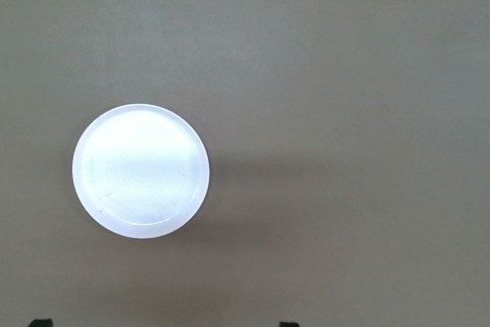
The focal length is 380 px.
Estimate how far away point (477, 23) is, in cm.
49.2
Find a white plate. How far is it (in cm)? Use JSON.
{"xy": [140, 158], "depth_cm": 52.4}
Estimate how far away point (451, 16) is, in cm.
48.9
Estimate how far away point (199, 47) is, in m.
0.495
